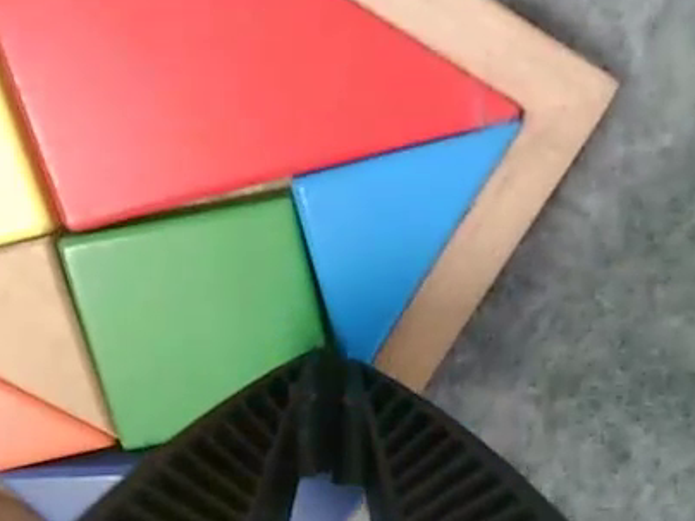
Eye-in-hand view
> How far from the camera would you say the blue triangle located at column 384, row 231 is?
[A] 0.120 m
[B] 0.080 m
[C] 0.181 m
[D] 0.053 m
[A] 0.120 m
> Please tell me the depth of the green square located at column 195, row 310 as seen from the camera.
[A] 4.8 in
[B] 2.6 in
[A] 4.8 in
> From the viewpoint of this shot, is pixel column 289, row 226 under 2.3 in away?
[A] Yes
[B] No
[B] No
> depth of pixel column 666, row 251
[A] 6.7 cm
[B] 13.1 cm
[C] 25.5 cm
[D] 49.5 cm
[B] 13.1 cm
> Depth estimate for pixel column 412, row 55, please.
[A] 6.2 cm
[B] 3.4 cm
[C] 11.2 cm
[C] 11.2 cm
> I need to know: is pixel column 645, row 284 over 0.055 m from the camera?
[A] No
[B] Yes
[B] Yes
